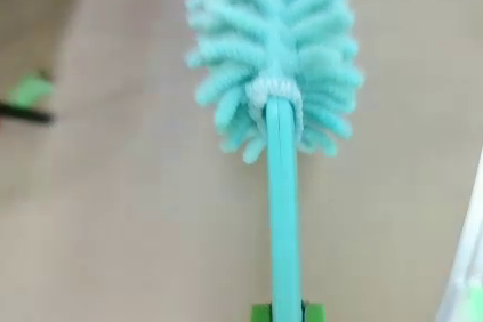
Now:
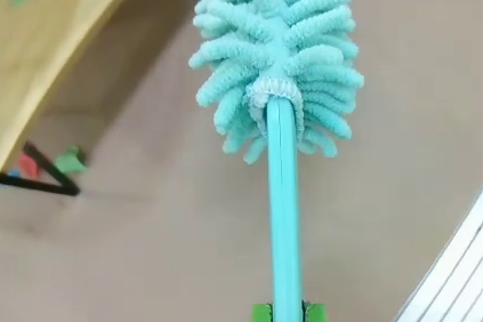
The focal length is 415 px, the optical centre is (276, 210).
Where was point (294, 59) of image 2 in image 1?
moved
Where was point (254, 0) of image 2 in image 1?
moved
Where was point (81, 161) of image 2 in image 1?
[46, 79]
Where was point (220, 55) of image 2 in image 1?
moved
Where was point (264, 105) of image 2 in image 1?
moved
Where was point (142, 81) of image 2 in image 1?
out of view
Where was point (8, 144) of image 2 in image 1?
out of view
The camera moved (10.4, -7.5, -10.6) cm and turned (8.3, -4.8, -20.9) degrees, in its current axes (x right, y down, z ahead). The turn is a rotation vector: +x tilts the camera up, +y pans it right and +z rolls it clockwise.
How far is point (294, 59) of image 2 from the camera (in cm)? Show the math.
Same point in image 1: it moved, so can't triangulate
Depth ~ 13.0 cm
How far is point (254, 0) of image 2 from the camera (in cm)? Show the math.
Same point in image 1: it moved, so can't triangulate
Depth ~ 13.2 cm
